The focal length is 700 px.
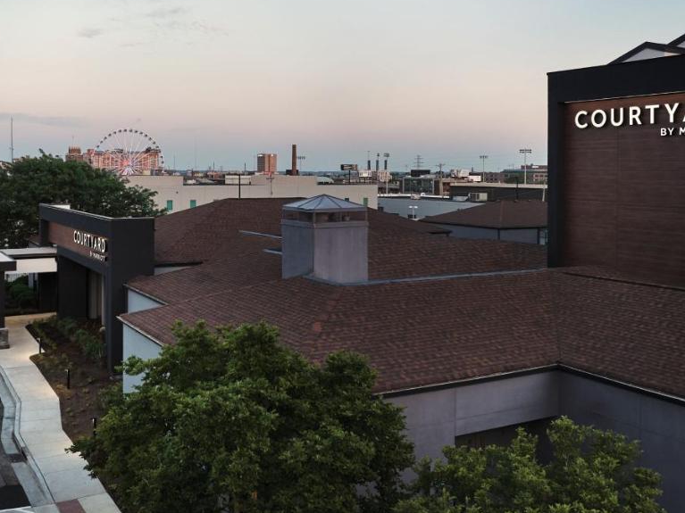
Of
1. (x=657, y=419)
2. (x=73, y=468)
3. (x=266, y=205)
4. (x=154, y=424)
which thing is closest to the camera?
(x=154, y=424)

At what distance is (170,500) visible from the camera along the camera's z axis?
505 inches

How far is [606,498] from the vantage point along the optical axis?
37.1 feet

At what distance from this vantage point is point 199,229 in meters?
41.5

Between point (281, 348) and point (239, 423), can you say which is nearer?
point (239, 423)

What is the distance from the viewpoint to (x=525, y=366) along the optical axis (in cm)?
1954

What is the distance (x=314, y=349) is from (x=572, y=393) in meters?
7.14

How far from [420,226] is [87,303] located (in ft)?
80.5

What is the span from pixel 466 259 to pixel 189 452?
20069 millimetres

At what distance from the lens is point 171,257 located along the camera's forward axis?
119 feet

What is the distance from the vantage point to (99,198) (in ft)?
174

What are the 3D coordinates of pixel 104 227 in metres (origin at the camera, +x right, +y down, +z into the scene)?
(-11.75, -1.39, 33.55)

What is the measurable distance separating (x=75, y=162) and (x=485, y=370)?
45264 mm

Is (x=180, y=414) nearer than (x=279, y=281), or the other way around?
(x=180, y=414)

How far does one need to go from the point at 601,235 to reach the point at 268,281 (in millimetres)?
13246

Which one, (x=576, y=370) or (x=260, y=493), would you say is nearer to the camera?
(x=260, y=493)

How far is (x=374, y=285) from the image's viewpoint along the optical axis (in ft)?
77.4

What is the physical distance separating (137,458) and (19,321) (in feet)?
120

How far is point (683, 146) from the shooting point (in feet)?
84.4

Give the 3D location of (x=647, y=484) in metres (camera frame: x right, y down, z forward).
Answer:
(5.03, 3.79, 12.55)

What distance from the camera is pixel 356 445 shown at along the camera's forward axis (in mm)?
12554

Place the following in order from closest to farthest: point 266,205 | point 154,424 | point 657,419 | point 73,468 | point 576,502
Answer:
point 576,502
point 154,424
point 657,419
point 73,468
point 266,205

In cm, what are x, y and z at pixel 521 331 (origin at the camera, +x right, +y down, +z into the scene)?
(525, 220, 2168)
